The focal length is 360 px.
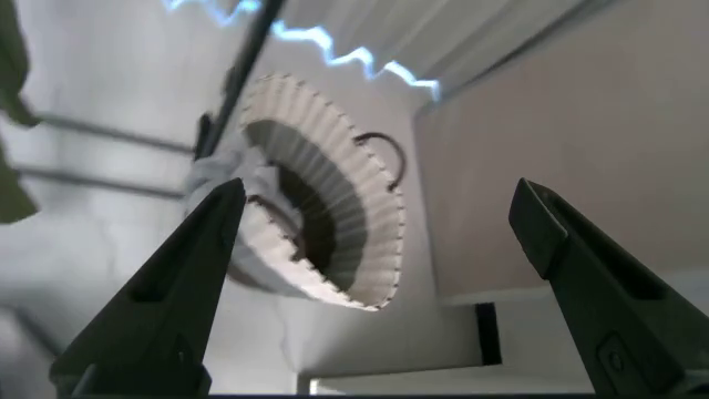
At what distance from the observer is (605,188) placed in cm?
96.9

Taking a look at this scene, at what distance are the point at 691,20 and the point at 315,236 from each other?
43.99 inches

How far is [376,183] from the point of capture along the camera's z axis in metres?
0.856

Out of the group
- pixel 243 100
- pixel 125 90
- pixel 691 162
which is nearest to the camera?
pixel 243 100

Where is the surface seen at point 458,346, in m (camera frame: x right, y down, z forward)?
(0.401, 0.552, 1.349)

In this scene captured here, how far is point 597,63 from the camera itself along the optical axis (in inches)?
40.47

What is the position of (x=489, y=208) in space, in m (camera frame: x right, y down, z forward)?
(0.474, 0.030, 1.239)

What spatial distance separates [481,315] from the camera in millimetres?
1414

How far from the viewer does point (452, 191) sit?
137.0 cm

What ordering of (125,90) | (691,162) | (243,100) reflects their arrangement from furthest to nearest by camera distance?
(125,90), (691,162), (243,100)

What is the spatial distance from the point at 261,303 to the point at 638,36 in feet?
4.188

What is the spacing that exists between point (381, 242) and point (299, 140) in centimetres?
33.3

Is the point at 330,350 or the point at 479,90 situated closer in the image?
the point at 330,350

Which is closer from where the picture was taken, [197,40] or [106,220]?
[106,220]

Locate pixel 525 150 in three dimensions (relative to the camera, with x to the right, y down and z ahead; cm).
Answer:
(56.6, -16.3, 116.5)

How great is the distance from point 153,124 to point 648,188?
1335mm

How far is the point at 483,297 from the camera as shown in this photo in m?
1.211

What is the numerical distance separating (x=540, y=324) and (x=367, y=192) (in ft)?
2.646

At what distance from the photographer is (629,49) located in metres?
0.971

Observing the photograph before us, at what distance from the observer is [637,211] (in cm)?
90.9

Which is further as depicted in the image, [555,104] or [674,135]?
[555,104]

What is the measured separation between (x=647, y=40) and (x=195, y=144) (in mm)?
1284

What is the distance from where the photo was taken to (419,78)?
1627mm
